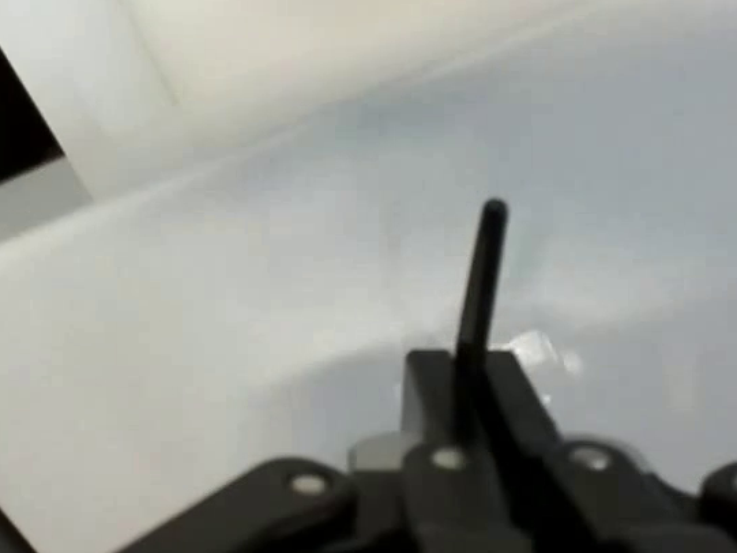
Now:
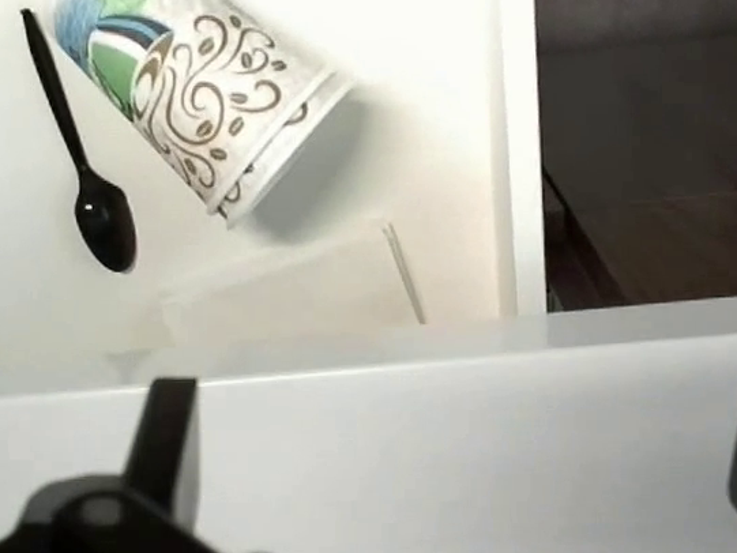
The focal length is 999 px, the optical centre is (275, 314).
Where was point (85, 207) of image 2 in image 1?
out of view
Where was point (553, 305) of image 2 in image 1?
out of view
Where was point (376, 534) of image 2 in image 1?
out of view
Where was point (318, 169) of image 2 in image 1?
out of view
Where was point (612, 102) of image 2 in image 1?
out of view
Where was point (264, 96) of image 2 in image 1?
out of view
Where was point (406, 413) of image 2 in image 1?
out of view
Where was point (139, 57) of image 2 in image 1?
out of view
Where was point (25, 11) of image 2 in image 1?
out of view
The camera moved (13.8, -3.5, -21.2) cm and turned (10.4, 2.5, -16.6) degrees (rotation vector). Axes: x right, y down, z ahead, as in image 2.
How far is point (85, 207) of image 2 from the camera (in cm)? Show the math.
In image 1: out of view, so can't triangulate
Depth ≈ 51.8 cm
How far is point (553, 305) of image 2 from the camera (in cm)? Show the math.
In image 1: out of view, so can't triangulate
Depth ≈ 45.9 cm
